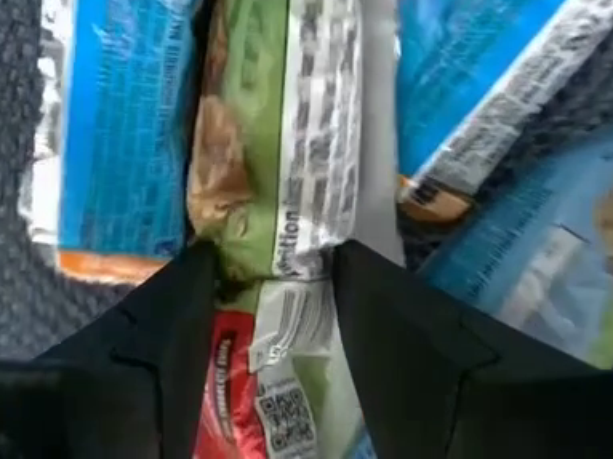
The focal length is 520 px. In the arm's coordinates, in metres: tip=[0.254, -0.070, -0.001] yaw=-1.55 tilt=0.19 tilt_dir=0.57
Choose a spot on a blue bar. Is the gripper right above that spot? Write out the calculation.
Blue bar: at (116, 59)
Spot straight below the gripper: (279, 266)
Error right in the image ≈ -0.030 m
Error up in the image ≈ 0.043 m
Image right, in the arm's axes = (cos(yaw), sin(yaw)) = (cos(-1.55), sin(-1.55)) = (0.021, -1.000)
Image up, in the arm's axes = (-sin(yaw), cos(yaw)) = (1.000, 0.021)
Move = error right · image right + error up · image up = -0.030 · (0.021, -1.000) + 0.043 · (1.000, 0.021) = (0.042, 0.031) m
Target = tip + move = (0.254, -0.070) + (0.042, 0.031) = (0.296, -0.039) m
Distance to move = √(0.042² + 0.031²) = 0.052 m
Lined up (within 0.02 m)? 0.052 ≥ 0.02, so no
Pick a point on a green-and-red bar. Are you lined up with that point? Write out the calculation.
Green-and-red bar: at (268, 303)
Spot straight below the gripper: (279, 266)
Error right in the image ≈ -0.002 m
Error up in the image ≈ -0.003 m
Image right, in the arm's axes = (cos(yaw), sin(yaw)) = (cos(-1.55), sin(-1.55)) = (0.021, -1.000)
Image up, in the arm's axes = (-sin(yaw), cos(yaw)) = (1.000, 0.021)
Move = error right · image right + error up · image up = -0.002 · (0.021, -1.000) + (-0.003) · (1.000, 0.021) = (-0.003, 0.002) m
Target = tip + move = (0.254, -0.070) + (-0.003, 0.002) = (0.251, -0.068) m
Distance to move = √((-0.003)² + 0.002²) = 0.004 m
Lined up (within 0.02 m)? 0.004 < 0.02, so yes
